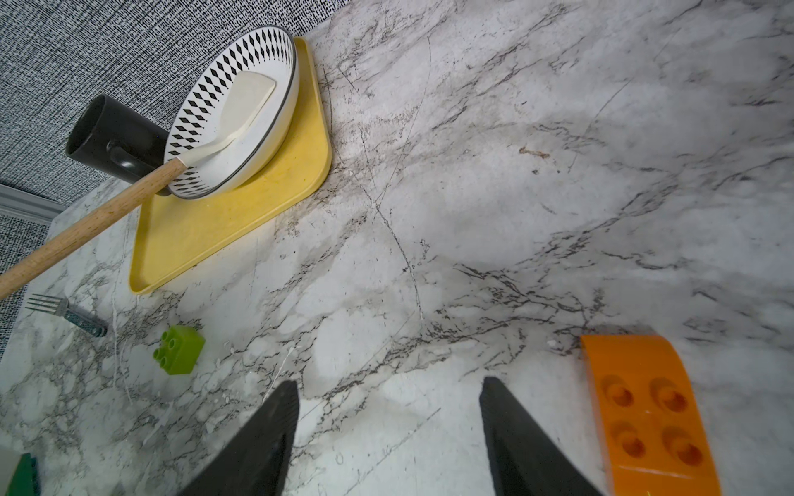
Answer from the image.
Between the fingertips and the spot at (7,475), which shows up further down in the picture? The spot at (7,475).
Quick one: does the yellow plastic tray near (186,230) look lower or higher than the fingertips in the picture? Higher.
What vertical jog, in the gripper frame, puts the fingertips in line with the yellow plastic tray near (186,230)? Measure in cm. 5.6cm down.
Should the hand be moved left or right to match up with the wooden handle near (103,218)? Left.
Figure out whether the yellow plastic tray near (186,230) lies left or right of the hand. Left.
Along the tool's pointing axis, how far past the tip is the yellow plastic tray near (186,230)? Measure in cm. 25.0cm.
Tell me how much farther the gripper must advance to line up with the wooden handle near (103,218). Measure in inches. 7.4in.
